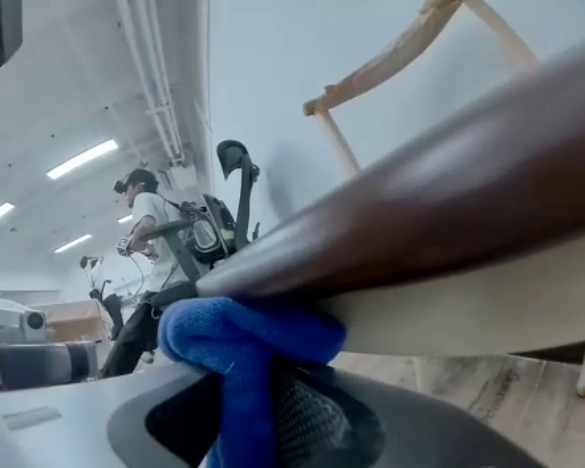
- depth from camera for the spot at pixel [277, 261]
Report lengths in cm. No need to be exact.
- I'd say 8 centimeters.
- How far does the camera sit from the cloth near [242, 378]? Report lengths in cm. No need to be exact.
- 8 centimeters.
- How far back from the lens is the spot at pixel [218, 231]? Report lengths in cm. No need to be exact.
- 94 centimeters or so.
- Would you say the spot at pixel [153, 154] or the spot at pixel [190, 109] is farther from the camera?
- The spot at pixel [153, 154] sits farther back.
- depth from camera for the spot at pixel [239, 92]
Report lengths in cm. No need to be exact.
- Approximately 115 centimeters.
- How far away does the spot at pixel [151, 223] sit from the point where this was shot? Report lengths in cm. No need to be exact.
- Around 77 centimeters.
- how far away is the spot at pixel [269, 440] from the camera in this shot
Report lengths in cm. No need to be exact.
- Maybe 7 centimeters.
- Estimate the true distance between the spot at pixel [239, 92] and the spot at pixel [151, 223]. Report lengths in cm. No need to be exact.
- It's about 101 centimeters.
